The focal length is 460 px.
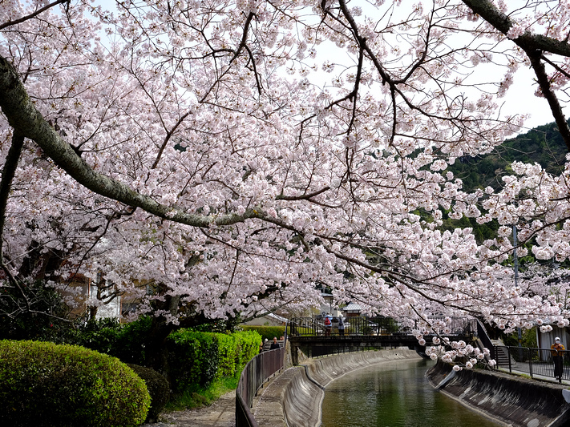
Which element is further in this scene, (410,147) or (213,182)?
(213,182)

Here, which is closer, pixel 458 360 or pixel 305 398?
pixel 305 398

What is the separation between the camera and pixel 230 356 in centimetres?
1574

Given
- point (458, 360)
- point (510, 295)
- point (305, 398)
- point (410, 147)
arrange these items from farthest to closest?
1. point (458, 360)
2. point (305, 398)
3. point (510, 295)
4. point (410, 147)

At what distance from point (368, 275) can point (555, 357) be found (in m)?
9.78

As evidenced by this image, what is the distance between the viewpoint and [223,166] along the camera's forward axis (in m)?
9.41

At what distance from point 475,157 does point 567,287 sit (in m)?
14.6

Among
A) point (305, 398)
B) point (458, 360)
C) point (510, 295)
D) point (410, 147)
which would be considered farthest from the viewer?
point (458, 360)

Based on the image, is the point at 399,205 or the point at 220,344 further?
the point at 220,344

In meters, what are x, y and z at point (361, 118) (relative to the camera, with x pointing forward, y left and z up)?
(6.20, -1.03, 1.28)

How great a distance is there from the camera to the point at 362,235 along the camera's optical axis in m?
12.2

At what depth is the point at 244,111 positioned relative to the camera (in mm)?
7782

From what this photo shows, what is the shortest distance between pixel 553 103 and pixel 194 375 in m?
11.9

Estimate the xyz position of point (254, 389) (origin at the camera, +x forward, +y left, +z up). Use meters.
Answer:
(11.25, 0.75, -4.32)

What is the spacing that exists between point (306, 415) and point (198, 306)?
228 inches

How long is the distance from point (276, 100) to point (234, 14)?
7.11ft

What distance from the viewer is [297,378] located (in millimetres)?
18716

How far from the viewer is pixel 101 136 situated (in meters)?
8.78

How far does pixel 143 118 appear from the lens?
32.1ft

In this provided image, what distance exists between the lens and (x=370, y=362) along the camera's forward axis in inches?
1615

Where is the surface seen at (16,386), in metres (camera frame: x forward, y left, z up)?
(6.69, 3.90, -2.52)

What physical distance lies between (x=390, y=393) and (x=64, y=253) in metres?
17.0

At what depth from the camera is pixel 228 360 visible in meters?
15.6
